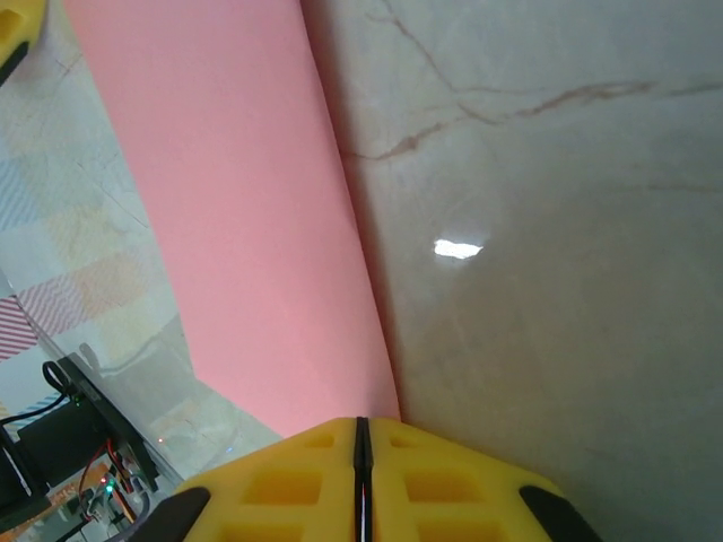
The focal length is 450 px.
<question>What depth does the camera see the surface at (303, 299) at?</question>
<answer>9.2 cm</answer>
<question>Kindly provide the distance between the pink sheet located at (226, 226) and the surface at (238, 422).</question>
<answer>8.4 cm</answer>
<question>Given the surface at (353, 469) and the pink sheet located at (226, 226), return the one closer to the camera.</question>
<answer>the surface at (353, 469)</answer>
